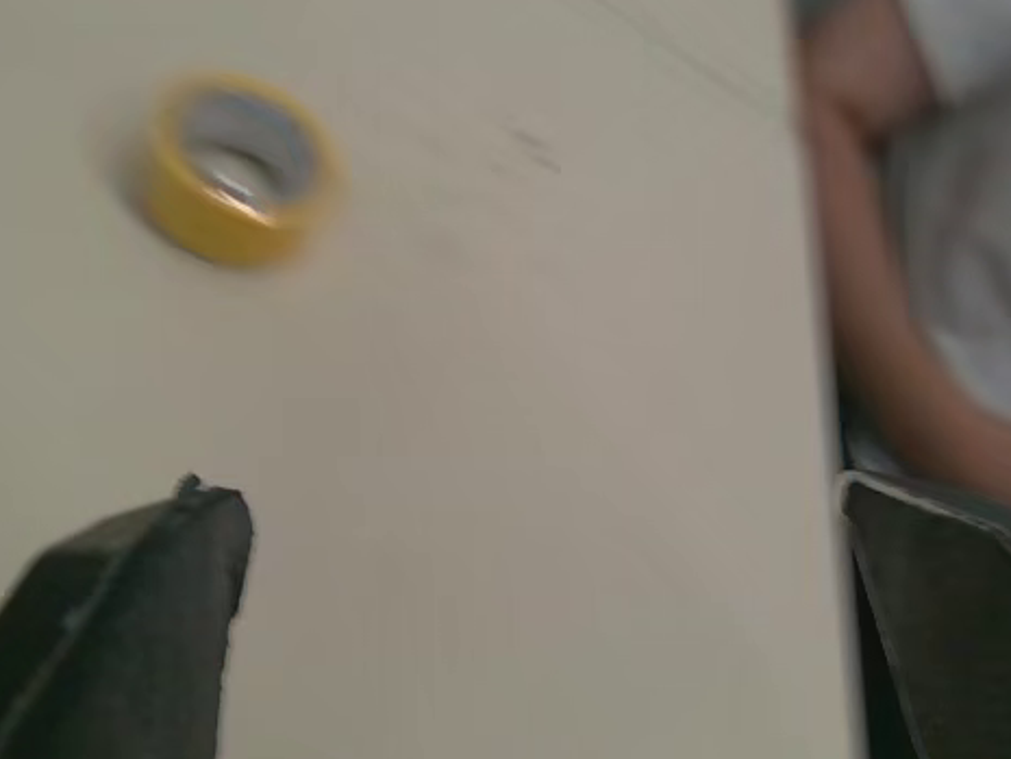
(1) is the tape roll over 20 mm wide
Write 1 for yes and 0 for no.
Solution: 1
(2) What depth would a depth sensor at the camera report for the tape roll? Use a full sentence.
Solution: The tape roll lies at roughly 202 mm from the camera.
